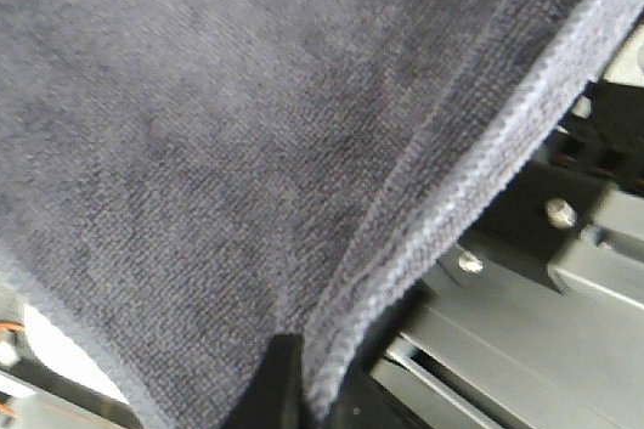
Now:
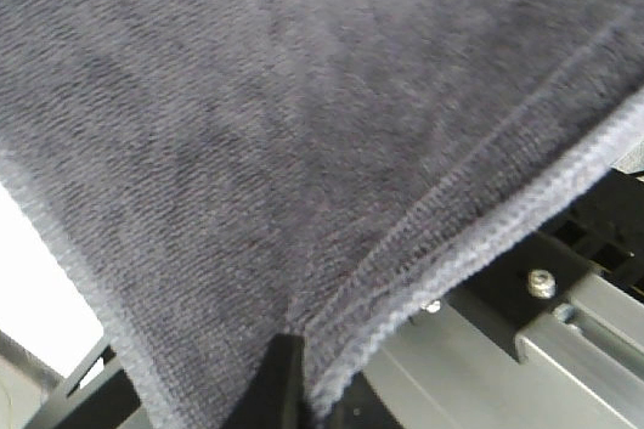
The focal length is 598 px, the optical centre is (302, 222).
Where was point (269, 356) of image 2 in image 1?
on the gripper
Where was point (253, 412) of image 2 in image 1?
on the gripper
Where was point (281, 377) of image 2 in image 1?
on the gripper
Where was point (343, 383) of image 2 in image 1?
on the gripper
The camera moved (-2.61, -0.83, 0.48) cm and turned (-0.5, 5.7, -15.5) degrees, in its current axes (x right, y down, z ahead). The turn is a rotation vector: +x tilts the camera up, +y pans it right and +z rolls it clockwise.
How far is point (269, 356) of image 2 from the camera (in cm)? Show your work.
Same point in image 1: it moves with the camera, so can't triangulate
Depth by eye ≈ 10.6 cm
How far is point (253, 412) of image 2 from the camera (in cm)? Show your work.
Same point in image 1: it moves with the camera, so can't triangulate
Depth by eye ≈ 8.7 cm
